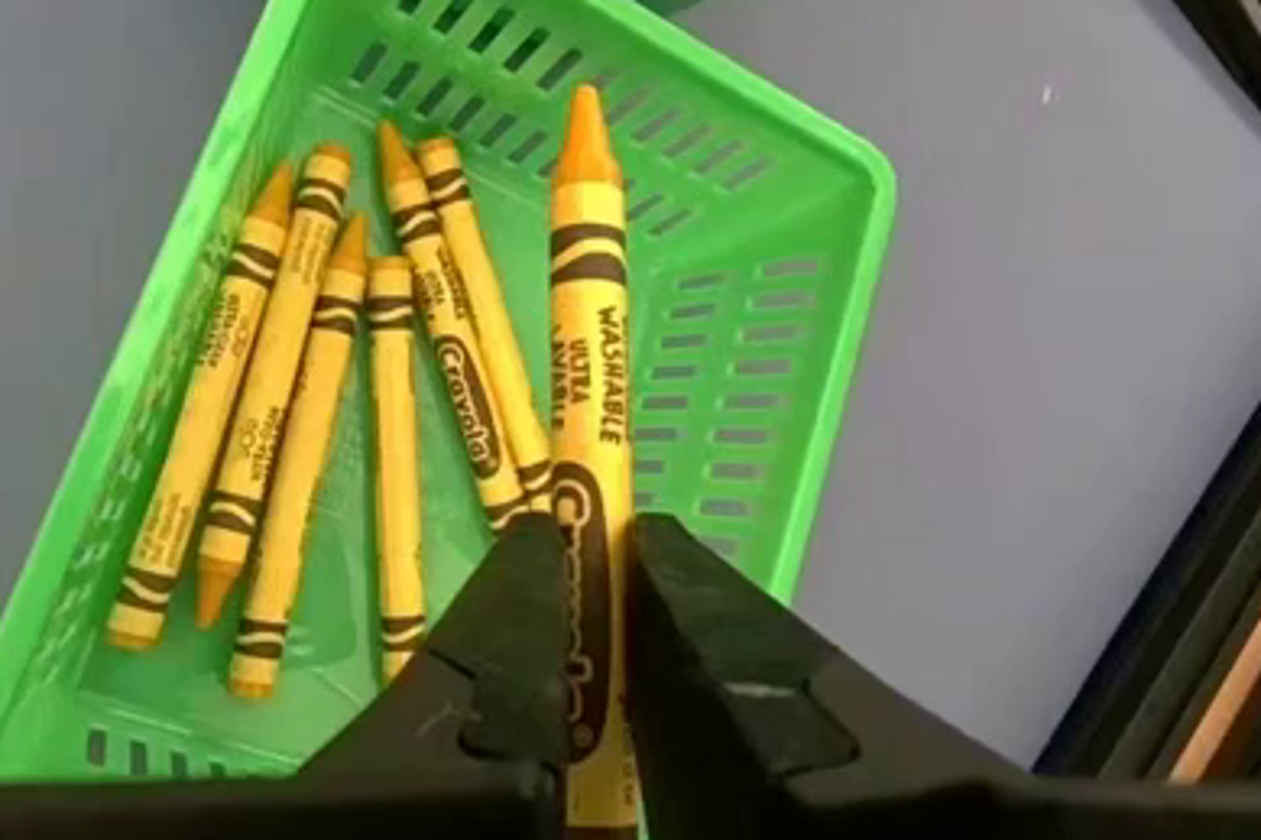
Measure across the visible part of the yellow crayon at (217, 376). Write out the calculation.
Real span ≈ 8.9 cm
Endpoints: (128, 645), (288, 165)
Span in the image = sqrt((288 - 128)^2 + (645 - 165)^2) = 506 px
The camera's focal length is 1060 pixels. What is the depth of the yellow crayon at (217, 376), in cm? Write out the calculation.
Distance = focal length * real span / span in the image = 1060 * 8.9 / 506 = 18.6 cm
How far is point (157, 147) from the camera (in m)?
0.20
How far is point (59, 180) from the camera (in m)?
0.19
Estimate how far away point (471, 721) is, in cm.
6.5
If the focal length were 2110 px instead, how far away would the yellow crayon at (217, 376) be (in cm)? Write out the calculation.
Distance = focal length * real span / span in the image = 2110 * 8.9 / 506 = 37.1 cm
